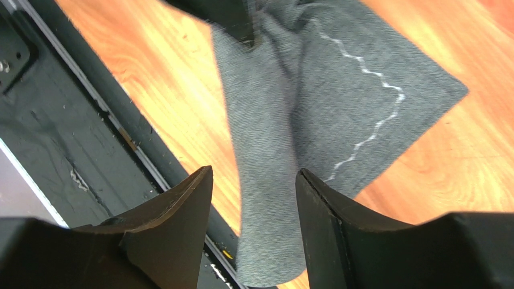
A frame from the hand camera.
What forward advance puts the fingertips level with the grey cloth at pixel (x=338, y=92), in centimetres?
8 centimetres
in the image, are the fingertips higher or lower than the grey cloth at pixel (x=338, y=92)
Lower
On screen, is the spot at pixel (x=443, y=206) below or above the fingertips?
Below
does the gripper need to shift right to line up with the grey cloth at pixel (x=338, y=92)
Yes
